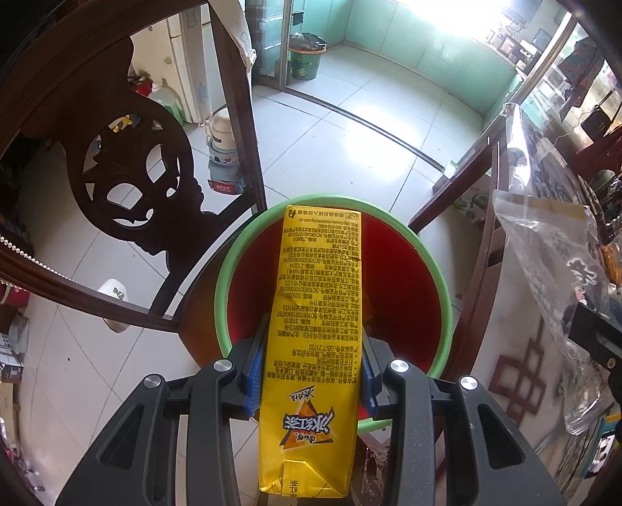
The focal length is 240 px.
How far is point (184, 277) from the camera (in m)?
0.396
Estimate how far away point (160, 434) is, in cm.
4.6
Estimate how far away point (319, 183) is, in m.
1.057
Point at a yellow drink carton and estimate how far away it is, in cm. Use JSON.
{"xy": [311, 369], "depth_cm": 8.2}
